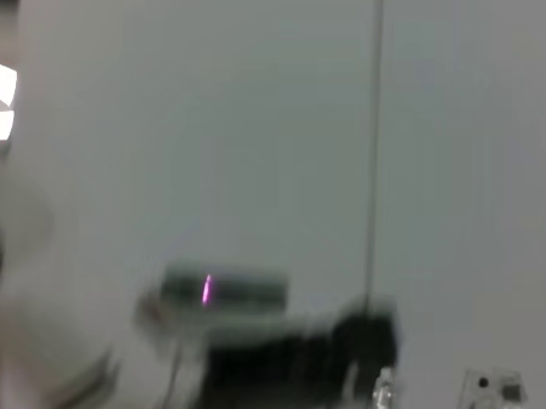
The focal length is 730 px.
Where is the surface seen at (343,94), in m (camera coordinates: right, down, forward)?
(0.071, -0.112, 0.740)

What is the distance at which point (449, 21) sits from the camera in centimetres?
73.7

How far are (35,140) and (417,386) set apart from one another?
1.491 ft

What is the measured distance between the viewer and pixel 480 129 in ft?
2.412

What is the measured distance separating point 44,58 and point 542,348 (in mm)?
578

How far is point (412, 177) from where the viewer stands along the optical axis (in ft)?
2.420

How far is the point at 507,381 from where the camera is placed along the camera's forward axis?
2.393 ft

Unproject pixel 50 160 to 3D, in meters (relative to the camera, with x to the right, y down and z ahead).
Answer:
(-0.223, -0.044, 0.746)

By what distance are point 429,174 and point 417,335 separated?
0.163 metres

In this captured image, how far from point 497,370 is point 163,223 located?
0.364 metres

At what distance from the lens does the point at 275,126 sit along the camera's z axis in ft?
2.434

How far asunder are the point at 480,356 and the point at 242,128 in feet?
1.086

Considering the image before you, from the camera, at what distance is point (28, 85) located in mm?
749

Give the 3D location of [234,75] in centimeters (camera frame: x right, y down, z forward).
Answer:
(-3.9, -13.0, 74.4)

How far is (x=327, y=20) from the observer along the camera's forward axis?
741 millimetres

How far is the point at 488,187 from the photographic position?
0.735 metres

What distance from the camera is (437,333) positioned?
0.738 meters

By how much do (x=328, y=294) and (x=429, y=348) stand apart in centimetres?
11.5
